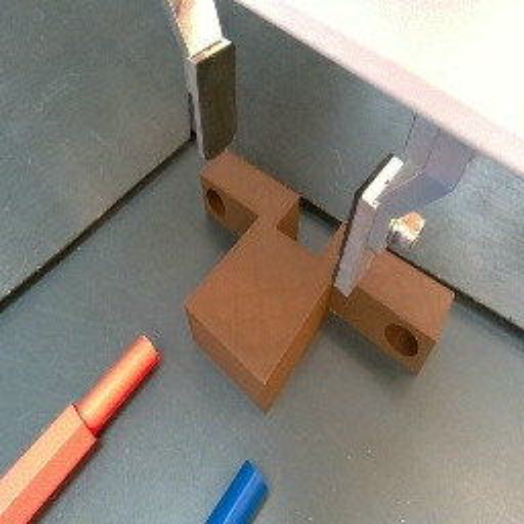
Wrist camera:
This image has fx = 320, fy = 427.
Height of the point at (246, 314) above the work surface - 3.0 cm
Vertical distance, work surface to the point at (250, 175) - 3.1 cm
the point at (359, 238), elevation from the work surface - 9.1 cm
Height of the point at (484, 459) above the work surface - 0.0 cm
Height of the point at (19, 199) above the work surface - 3.6 cm
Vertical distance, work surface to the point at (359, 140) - 4.1 cm
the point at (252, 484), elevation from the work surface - 1.7 cm
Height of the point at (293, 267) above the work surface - 3.1 cm
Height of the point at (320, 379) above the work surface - 0.0 cm
